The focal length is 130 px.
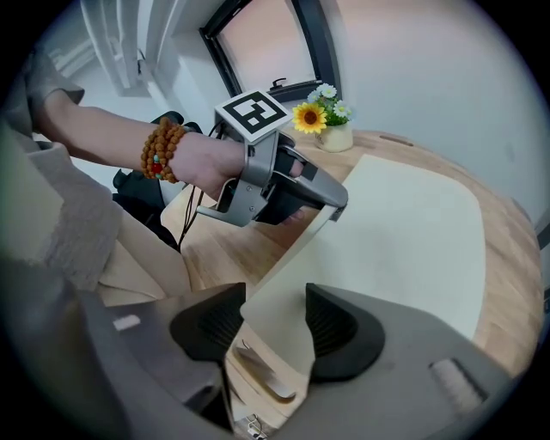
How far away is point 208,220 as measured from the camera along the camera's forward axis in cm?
33.0

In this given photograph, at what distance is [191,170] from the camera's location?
0.12 meters

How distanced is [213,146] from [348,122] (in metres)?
0.36

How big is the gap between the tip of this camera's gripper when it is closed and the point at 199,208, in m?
0.10

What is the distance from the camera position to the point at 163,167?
0.376 feet

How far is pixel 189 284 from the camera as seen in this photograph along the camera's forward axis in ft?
0.74

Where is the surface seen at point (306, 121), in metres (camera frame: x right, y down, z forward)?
(0.082, -0.275, 0.304)

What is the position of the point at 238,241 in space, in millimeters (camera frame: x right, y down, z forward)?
(-79, 44, 256)

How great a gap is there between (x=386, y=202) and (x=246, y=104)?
0.21 meters

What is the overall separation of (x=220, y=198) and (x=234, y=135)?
0.267 feet

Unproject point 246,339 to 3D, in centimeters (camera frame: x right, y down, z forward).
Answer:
(-4.6, 17.7, 14.9)

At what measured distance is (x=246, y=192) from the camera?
13.5 centimetres

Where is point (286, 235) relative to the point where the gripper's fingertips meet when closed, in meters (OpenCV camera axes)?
(0.024, -0.025, 0.124)

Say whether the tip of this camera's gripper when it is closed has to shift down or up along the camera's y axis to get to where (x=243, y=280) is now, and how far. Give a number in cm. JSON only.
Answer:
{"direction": "down", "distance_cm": 5.0}

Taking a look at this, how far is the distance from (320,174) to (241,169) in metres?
0.09

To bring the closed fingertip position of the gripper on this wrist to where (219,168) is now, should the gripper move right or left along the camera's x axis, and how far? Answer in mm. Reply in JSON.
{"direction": "left", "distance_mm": 55}

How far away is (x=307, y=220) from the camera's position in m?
0.23

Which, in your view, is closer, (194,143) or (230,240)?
(194,143)

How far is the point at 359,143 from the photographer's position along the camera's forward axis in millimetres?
334

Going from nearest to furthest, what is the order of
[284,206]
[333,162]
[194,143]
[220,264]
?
[194,143] → [284,206] → [220,264] → [333,162]

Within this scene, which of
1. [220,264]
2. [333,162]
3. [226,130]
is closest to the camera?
[226,130]

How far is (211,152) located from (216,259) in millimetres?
208

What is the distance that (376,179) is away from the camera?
17.1 cm

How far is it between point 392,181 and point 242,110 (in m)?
0.22

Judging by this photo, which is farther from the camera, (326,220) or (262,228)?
(262,228)

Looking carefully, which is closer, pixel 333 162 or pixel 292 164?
pixel 292 164

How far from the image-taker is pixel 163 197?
44.02 inches
